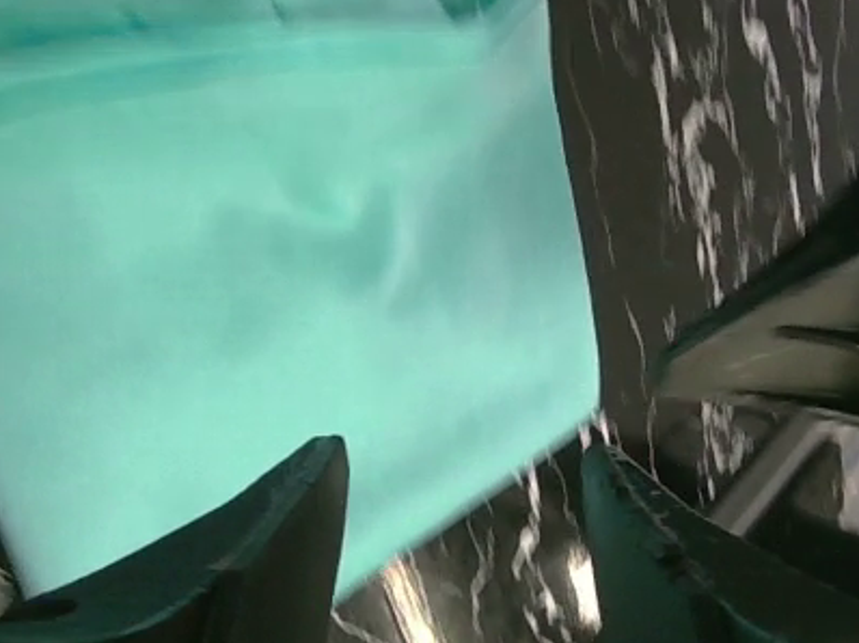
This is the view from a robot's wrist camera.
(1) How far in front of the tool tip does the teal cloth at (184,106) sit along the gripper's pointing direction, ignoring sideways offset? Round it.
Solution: Roughly 11 cm.
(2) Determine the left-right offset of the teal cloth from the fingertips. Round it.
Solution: 8 cm to the left.
